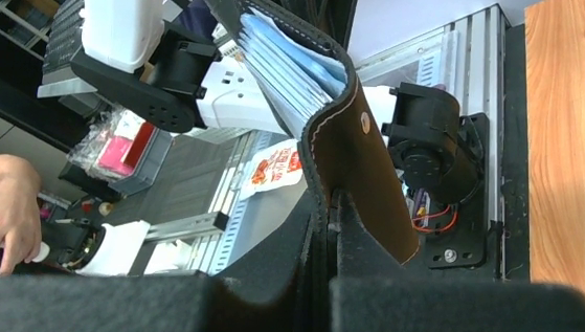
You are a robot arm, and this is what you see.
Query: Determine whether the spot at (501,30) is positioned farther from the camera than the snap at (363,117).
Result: yes
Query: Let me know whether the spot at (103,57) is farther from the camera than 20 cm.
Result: yes
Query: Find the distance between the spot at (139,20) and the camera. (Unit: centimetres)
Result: 38.8 cm
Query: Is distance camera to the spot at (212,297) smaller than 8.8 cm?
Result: yes
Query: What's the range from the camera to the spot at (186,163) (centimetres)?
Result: 330.9 cm
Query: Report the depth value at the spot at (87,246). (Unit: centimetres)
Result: 95.8 cm
